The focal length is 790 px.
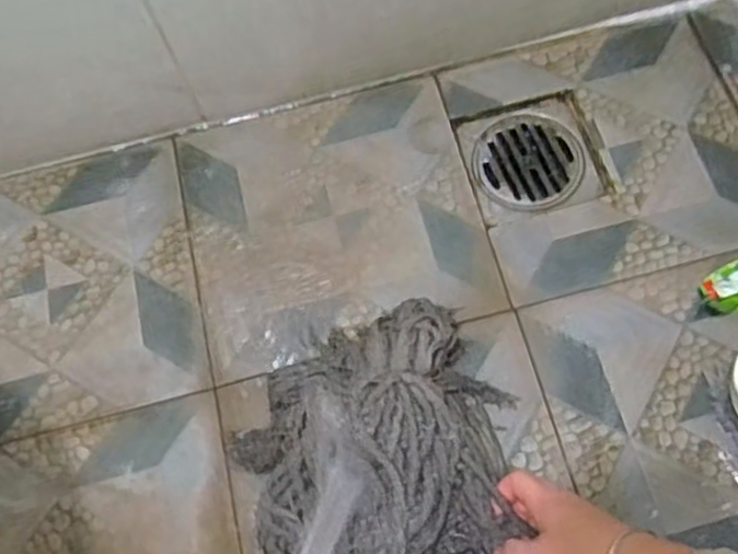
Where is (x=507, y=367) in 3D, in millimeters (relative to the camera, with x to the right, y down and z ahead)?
(113, 73, 631)

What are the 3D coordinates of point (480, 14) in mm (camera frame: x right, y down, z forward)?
(101, -234, 709)

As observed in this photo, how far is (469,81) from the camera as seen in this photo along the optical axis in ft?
2.45

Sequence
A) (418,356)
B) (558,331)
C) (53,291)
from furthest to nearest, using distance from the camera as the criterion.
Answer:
(53,291) → (558,331) → (418,356)

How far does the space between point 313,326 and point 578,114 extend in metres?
0.31

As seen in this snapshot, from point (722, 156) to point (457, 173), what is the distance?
0.23 m

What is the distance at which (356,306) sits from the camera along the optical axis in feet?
2.19

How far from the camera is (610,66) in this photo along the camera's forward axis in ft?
2.42

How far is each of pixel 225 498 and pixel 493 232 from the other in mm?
309

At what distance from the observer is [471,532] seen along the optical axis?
555 millimetres

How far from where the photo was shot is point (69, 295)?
0.70 m

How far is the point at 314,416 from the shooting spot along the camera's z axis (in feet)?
1.86

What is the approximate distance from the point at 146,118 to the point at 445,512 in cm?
43.3

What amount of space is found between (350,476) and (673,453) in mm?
247

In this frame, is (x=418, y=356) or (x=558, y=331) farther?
(x=558, y=331)

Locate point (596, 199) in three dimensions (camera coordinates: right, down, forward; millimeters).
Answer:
(201, -68, 688)

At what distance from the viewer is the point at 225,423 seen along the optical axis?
63.8cm

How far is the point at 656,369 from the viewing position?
615 mm

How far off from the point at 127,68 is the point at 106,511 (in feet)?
1.16

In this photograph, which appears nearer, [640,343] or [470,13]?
[640,343]

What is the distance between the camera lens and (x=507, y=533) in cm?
55.0

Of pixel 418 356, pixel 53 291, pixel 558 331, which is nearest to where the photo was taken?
pixel 418 356

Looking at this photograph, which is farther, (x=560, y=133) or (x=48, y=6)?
(x=560, y=133)
